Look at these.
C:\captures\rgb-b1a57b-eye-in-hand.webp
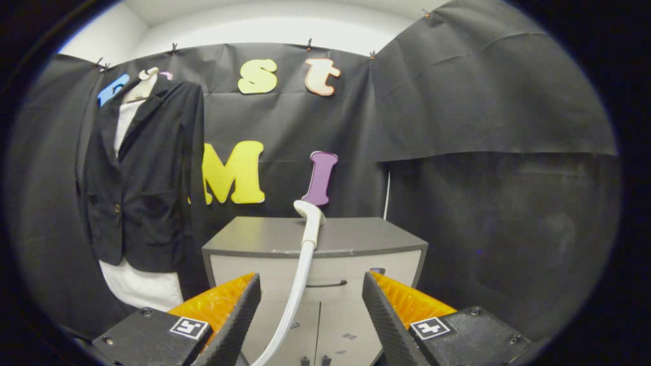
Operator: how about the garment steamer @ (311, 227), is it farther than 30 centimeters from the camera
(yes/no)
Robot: yes
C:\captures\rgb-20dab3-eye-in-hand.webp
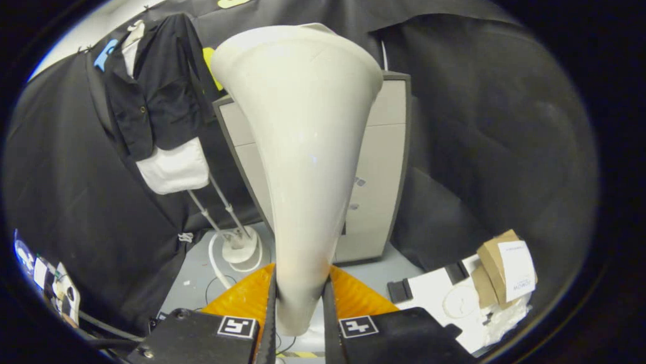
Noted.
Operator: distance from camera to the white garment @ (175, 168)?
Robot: 54.0 centimeters
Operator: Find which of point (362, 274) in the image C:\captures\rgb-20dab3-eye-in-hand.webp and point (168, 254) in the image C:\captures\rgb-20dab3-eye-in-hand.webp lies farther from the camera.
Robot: point (168, 254) in the image C:\captures\rgb-20dab3-eye-in-hand.webp
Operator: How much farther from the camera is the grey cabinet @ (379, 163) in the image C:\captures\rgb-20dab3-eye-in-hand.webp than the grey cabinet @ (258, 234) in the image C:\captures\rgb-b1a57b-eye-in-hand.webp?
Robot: 11.7 centimeters
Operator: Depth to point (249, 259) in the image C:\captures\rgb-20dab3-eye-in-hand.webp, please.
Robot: 105.1 centimeters
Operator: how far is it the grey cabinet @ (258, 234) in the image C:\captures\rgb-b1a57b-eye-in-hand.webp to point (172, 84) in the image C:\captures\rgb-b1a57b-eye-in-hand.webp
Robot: 58.6 centimeters
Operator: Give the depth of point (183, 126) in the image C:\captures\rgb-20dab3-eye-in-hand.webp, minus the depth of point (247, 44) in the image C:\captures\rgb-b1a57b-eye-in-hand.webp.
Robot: -38.7 centimeters
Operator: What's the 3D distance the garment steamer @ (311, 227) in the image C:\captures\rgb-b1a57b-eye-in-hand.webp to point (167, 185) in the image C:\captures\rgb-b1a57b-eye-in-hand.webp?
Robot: 38.7 centimeters
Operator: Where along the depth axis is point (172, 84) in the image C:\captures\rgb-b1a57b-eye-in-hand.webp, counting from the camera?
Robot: 42.9 centimeters
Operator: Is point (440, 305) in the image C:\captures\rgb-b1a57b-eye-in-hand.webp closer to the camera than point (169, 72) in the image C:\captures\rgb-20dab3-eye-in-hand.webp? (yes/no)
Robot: yes
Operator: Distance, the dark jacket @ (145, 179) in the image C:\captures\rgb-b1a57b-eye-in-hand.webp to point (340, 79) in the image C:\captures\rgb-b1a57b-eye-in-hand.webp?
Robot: 101.8 centimeters
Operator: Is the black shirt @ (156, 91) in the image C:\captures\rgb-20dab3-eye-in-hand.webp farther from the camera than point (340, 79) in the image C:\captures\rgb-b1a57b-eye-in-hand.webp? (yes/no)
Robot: no
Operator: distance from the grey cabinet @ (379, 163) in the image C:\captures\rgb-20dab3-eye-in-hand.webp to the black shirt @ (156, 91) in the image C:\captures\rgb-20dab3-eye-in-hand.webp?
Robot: 77.1 centimeters
